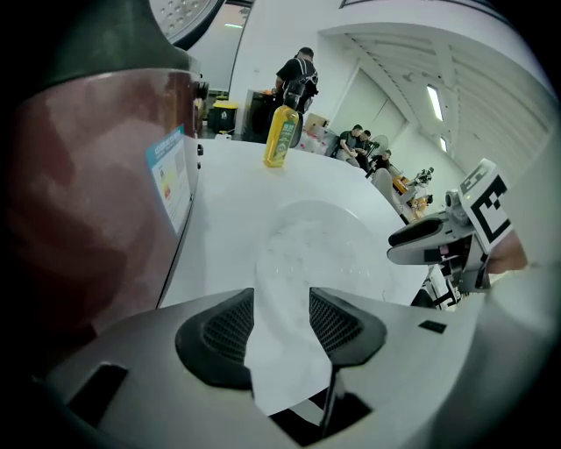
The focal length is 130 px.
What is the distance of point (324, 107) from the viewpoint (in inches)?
90.63

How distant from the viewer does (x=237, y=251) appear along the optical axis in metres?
0.173

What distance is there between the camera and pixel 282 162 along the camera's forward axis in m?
0.333

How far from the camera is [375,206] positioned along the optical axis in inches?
15.71

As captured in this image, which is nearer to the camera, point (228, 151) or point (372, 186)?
point (228, 151)

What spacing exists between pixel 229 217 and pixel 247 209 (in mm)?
37

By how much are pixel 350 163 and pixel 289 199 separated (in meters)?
2.939

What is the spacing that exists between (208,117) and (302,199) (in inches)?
112.07

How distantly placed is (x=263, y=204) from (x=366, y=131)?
150.62 inches

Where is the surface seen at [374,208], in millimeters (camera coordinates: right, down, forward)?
(312, -52, 388)

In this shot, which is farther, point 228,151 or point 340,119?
point 340,119

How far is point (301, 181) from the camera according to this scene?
1.092 feet

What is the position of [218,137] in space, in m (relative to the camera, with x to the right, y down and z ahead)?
(-0.897, -1.244, 1.596)

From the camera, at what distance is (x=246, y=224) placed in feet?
0.670

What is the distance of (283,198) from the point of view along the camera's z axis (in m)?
0.269

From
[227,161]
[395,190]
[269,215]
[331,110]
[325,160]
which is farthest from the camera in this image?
[395,190]

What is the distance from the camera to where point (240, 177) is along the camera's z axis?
269 mm
